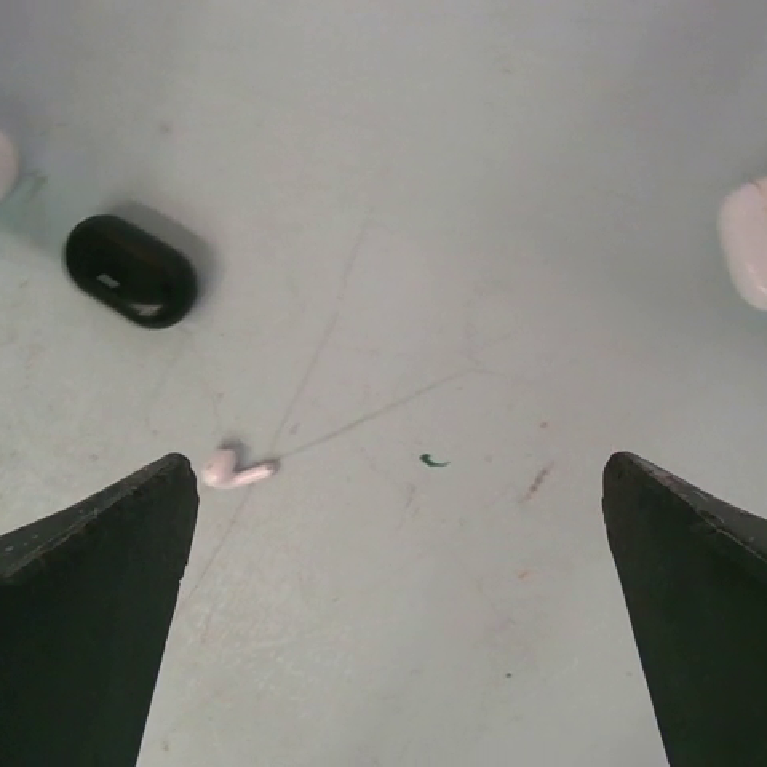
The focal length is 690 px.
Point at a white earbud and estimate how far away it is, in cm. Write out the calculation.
Location: (221, 475)
Edge pixels: (206, 463), (261, 480)
Span in the image = sqrt((261 - 206)^2 + (480 - 463)^2) = 58 px
Real span ≈ 2.6 cm
Depth = focal length * real span / span in the image = 690 * 2.6 / 58 = 30.9 cm
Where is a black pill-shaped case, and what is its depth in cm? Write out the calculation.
Location: (127, 267)
Edge pixels: (70, 233), (189, 307)
Span in the image = sqrt((189 - 70)^2 + (307 - 233)^2) = 140 px
Real span ≈ 6.6 cm
Depth = focal length * real span / span in the image = 690 * 6.6 / 140 = 32.5 cm
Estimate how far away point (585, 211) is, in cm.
30.0
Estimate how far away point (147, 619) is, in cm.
12.1
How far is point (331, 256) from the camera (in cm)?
31.6
